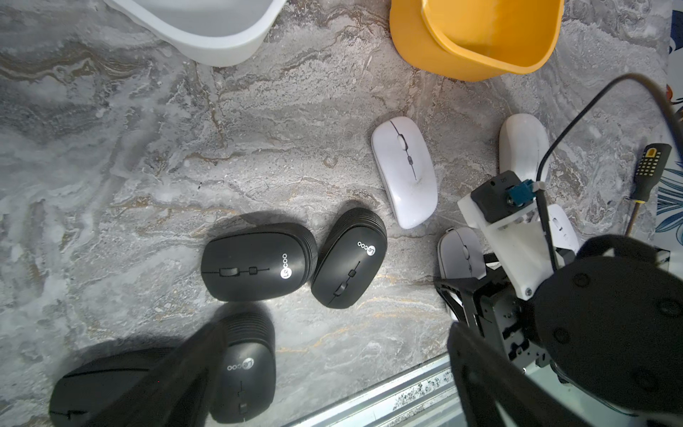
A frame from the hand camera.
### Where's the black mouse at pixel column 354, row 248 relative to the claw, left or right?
Right.

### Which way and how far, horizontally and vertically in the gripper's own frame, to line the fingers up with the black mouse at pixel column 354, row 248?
0.6 inches right; 1.8 inches down.

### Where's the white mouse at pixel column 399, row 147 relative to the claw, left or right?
Right.

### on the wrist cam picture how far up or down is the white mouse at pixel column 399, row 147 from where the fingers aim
1.2 inches up.

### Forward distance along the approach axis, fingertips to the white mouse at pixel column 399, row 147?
6.7 inches.

